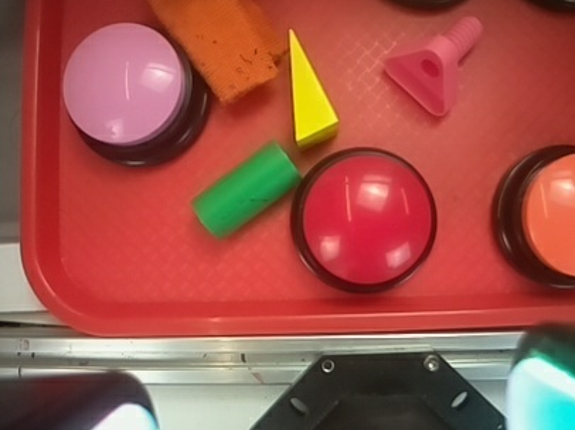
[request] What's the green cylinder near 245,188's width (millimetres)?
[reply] Approximately 28 mm.
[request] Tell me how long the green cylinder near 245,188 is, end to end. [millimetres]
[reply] 61 mm end to end.
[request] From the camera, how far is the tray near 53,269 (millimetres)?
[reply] Roughly 279 mm.
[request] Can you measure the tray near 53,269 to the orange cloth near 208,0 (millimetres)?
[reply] It comes to 185 mm.
